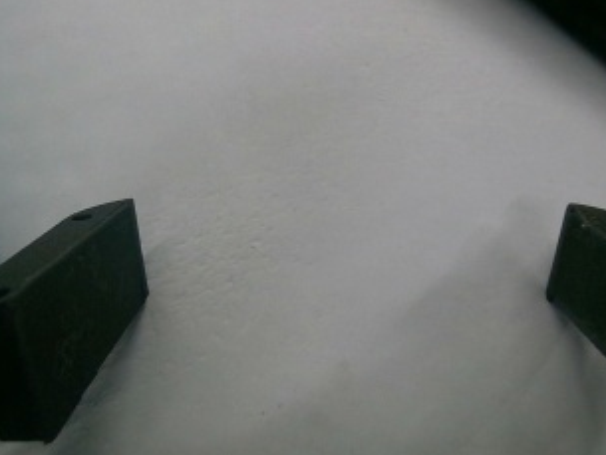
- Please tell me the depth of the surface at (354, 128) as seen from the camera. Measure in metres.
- The surface at (354, 128) sits about 0.117 metres away.
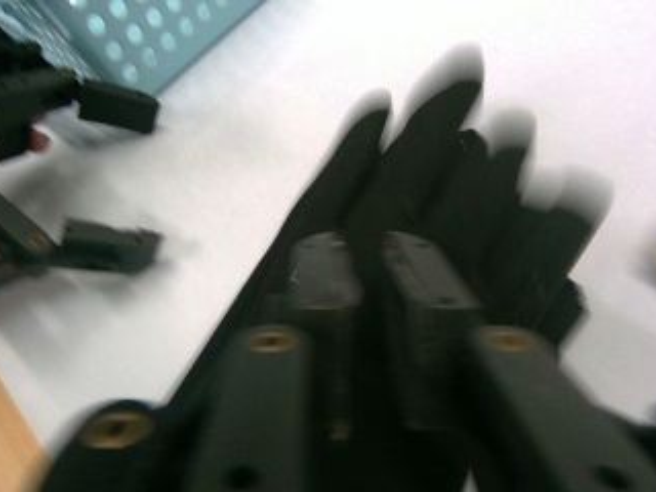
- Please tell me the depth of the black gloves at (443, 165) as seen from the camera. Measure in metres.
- The black gloves at (443, 165) sits about 0.191 metres away.
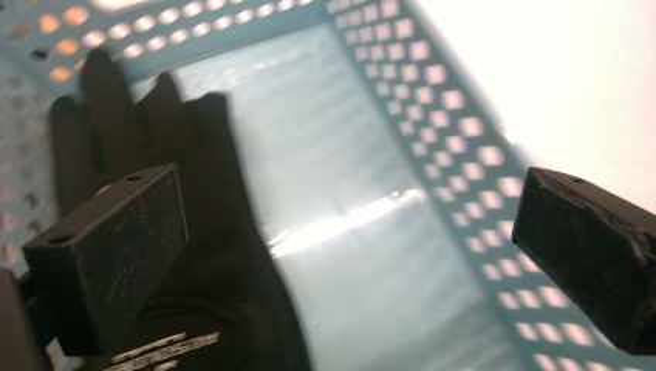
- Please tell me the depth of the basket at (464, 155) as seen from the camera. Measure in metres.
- The basket at (464, 155) sits about 0.156 metres away.
